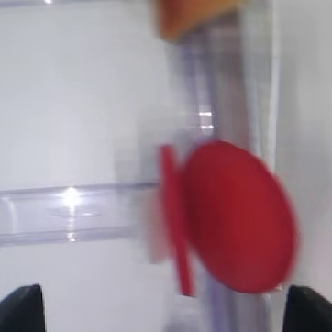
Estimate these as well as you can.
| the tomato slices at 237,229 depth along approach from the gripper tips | 8.9 cm. |
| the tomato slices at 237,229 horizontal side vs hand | Right. |
